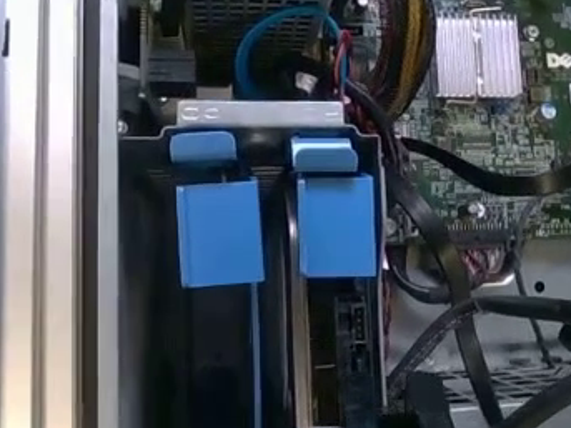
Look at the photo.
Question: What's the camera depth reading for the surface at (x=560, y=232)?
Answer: 32.1 cm

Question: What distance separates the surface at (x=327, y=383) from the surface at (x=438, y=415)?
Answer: 4.6 cm

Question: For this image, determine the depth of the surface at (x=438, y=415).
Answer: 13.3 cm

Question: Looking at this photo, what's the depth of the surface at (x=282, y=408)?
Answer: 18.3 cm

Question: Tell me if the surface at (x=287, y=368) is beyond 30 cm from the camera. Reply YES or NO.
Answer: NO

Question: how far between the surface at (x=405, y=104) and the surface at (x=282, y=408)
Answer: 12.8 cm

